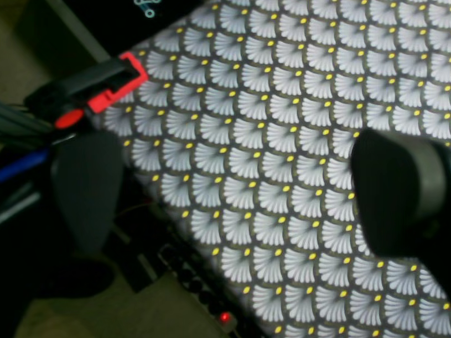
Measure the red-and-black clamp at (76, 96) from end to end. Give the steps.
True size ≈ 9.2 cm
Opposite edges: (36, 116), (141, 65)
Apparent size = √((141 - 36)² + (116 - 65)²) = 117 px
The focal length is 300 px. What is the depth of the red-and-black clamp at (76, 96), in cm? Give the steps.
Distance = focal length · true size / apparent size = 300 · 9.2 / 117 = 23.6 cm
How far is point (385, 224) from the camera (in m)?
0.073
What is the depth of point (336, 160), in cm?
26.4
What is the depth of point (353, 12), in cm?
29.1
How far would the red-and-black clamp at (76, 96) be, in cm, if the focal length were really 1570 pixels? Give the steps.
Distance = focal length · true size / apparent size = 1570 · 9.2 / 117 = 123.5 cm
